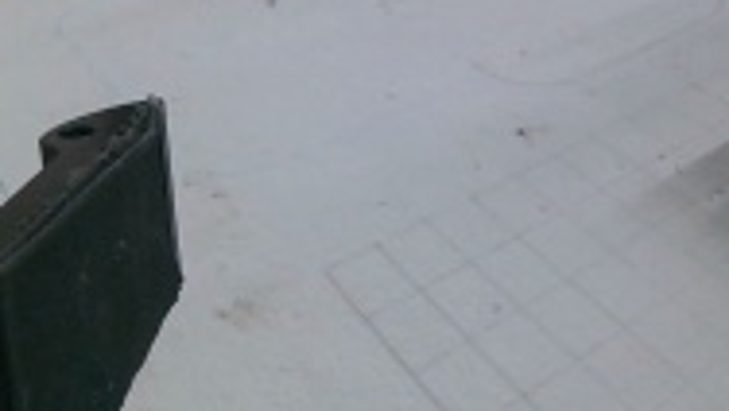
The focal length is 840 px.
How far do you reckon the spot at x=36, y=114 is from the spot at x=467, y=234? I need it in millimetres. about 183 millimetres
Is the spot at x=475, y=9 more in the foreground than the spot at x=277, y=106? no
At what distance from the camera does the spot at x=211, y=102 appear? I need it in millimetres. about 343 millimetres
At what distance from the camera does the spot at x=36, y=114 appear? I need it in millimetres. about 343 millimetres
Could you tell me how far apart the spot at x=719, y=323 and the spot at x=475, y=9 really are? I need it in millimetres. about 202 millimetres
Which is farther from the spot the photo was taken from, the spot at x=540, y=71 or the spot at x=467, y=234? the spot at x=540, y=71
